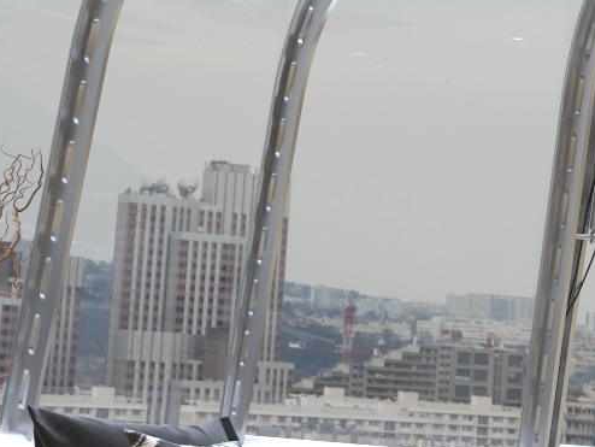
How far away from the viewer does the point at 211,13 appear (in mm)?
5408

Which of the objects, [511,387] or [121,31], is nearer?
[121,31]

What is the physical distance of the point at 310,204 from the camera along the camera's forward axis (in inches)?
233

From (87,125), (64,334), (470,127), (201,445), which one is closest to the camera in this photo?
(201,445)

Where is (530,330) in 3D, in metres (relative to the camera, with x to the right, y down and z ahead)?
(1.28, 0.60, 6.05)

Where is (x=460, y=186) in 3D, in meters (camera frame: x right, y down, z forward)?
(0.87, -0.20, 5.91)

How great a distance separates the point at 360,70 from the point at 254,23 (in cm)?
64

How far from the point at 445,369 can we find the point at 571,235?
1048mm

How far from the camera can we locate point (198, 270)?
5797mm

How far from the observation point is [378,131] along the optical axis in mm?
5851

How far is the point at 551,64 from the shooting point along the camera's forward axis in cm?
577

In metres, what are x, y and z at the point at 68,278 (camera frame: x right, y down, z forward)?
(-1.18, 0.28, 5.41)

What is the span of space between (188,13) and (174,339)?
1.75 meters

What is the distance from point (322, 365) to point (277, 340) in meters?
0.29

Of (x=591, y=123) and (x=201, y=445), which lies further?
(x=591, y=123)

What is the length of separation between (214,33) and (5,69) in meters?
1.10

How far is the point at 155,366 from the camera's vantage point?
5.81m

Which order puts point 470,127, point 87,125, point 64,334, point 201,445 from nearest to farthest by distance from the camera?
point 201,445, point 87,125, point 64,334, point 470,127

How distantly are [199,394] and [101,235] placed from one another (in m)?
1.15

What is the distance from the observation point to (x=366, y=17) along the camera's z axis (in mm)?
5636

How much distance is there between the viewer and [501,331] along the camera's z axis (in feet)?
19.9

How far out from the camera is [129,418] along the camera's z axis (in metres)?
5.80
